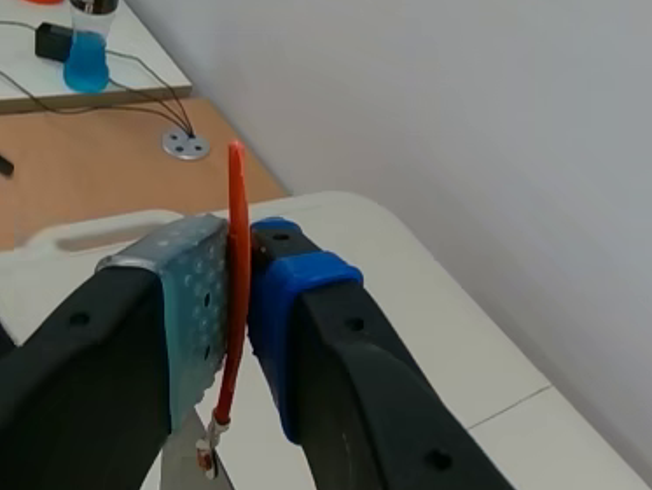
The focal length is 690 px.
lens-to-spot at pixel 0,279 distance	48.3 cm
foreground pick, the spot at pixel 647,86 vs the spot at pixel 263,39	the spot at pixel 647,86
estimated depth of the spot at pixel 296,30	93.3 cm
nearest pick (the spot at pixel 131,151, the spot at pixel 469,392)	the spot at pixel 469,392
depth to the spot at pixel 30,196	86.6 cm
